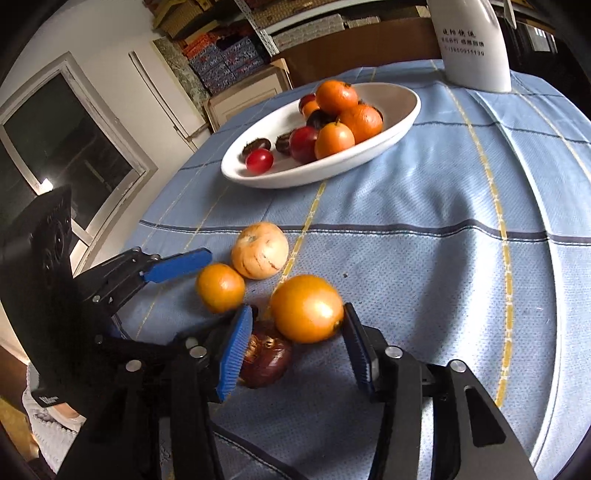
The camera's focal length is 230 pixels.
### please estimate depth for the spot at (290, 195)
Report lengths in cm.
22.0

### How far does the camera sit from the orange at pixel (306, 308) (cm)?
10.9

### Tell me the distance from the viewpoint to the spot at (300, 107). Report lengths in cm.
30.0

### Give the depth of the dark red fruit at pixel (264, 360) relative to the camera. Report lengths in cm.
11.0

